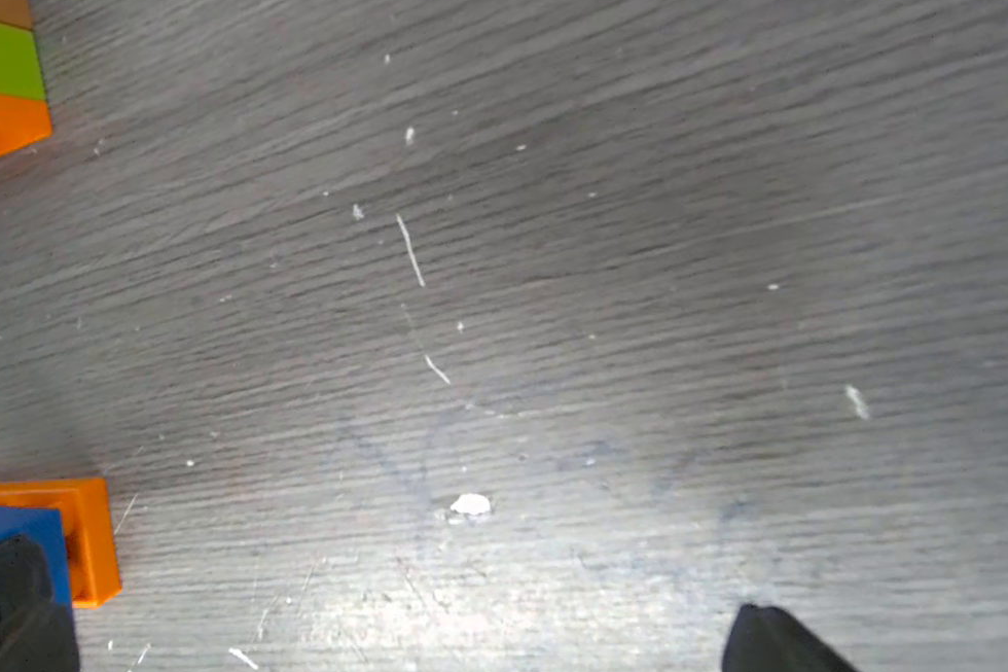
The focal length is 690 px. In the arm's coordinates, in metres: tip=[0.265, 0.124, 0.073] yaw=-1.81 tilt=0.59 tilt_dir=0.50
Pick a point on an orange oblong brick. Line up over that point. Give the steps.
Orange oblong brick: pixel (76, 499)
Where the gripper would land: (541, 478)
Gap right in the image ≈ -0.130 m
Gap up in the image ≈ -0.021 m
Image right, in the arm's axes = (cos(yaw), sin(yaw)) = (cos(-1.81), sin(-1.81)) = (-0.237, -0.972)
Image up, in the arm's axes = (-sin(yaw), cos(yaw)) = (0.972, -0.237)
Move = gap right * image right + gap up * image up = -0.130 * (-0.237, -0.972) + (-0.021) * (0.972, -0.237) = (0.010, 0.131) m
New position = tip + move = (0.265, 0.124) + (0.010, 0.131) = (0.275, 0.255) m
Length of the move = sqrt(0.010^2 + 0.131^2) = 0.131 m
Lined up before moving (within 0.02 m)? 0.131 >= 0.02, so no
